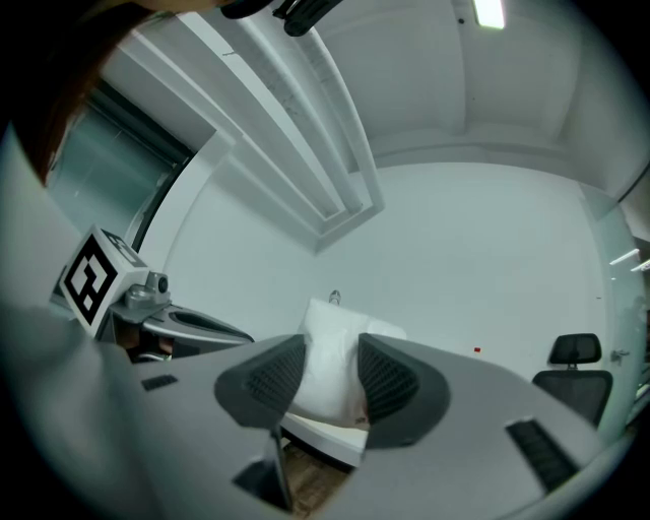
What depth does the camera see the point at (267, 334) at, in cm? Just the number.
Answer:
86.3
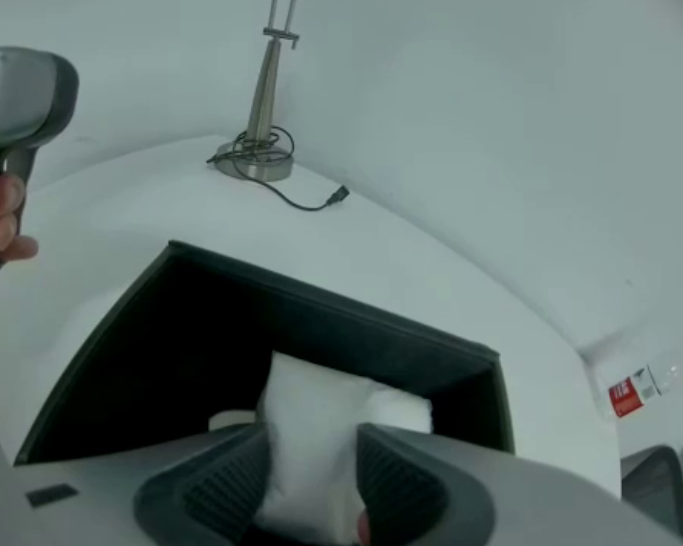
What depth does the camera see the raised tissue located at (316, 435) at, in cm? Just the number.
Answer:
9.8
